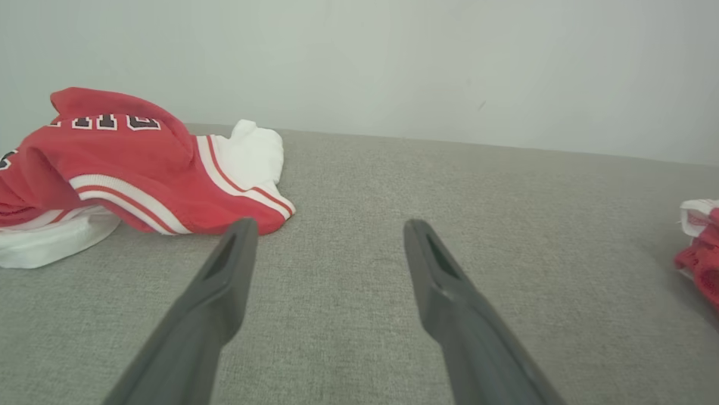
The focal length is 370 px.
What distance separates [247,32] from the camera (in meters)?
0.555

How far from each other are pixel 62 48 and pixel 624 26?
885mm

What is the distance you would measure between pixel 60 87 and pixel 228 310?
72.1 cm

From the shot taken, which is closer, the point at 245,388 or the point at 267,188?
the point at 245,388

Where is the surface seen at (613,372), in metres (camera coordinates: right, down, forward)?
(0.141, 0.094, 0.209)

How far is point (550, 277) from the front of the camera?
26.1 cm

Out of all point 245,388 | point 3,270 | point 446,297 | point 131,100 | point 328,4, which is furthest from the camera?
point 328,4

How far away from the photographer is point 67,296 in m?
0.200

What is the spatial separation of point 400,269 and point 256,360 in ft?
0.362

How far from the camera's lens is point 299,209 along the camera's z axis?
291mm

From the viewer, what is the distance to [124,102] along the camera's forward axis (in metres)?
0.284

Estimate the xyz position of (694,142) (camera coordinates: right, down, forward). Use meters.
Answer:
(0.599, -0.107, 0.701)

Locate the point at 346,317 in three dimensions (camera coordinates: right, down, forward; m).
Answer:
(-0.008, 0.068, 0.213)

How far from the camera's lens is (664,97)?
655 mm

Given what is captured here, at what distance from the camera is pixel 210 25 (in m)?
0.546

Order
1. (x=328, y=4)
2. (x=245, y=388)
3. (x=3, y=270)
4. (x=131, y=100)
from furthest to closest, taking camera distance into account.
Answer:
(x=328, y=4)
(x=131, y=100)
(x=3, y=270)
(x=245, y=388)

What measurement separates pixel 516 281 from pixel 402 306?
8.5 cm

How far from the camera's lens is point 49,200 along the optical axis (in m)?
0.220

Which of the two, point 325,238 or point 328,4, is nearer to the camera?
point 325,238

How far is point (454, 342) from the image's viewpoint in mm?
77

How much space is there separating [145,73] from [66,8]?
145 mm

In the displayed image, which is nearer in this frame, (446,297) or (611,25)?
(446,297)

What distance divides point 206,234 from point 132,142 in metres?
0.088
